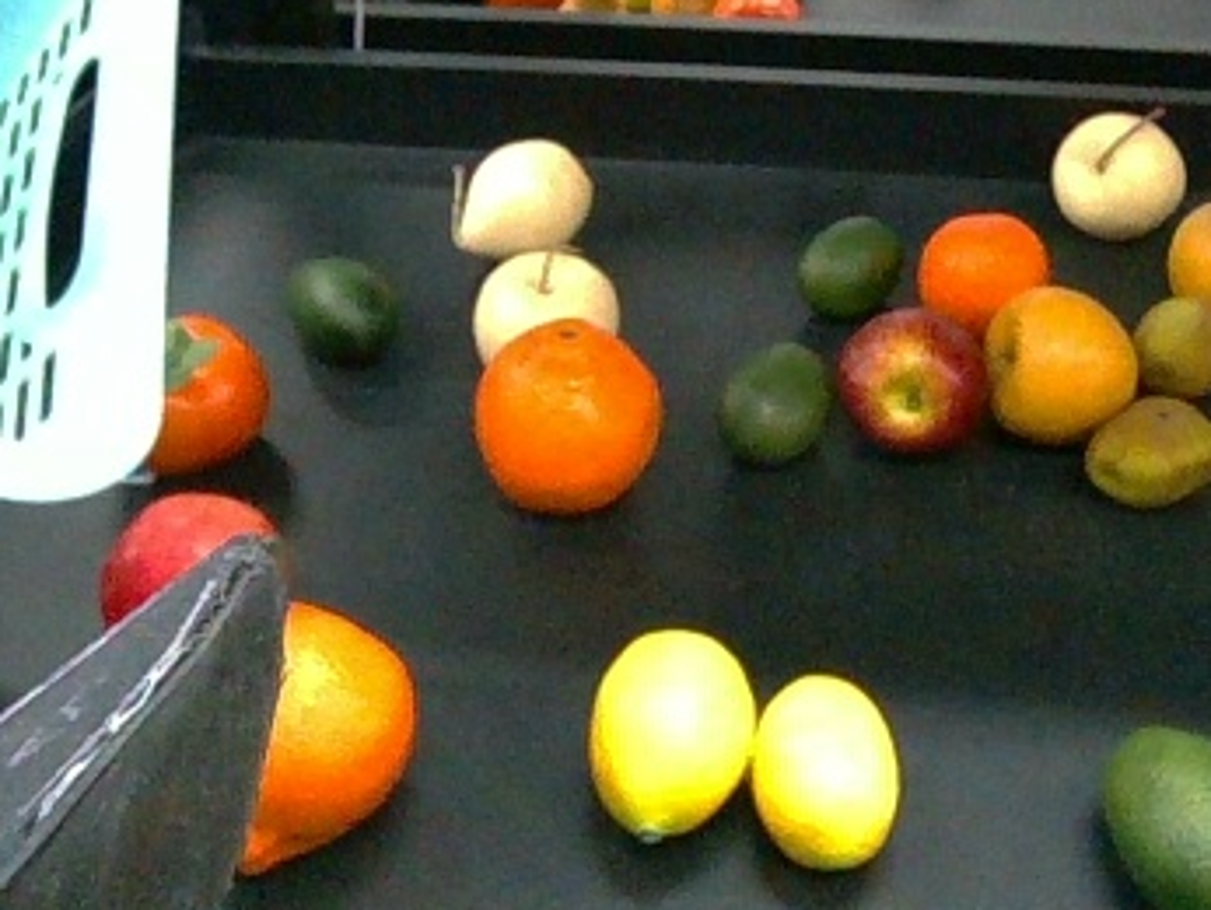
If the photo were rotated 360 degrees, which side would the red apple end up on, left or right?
right
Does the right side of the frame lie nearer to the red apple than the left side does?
yes
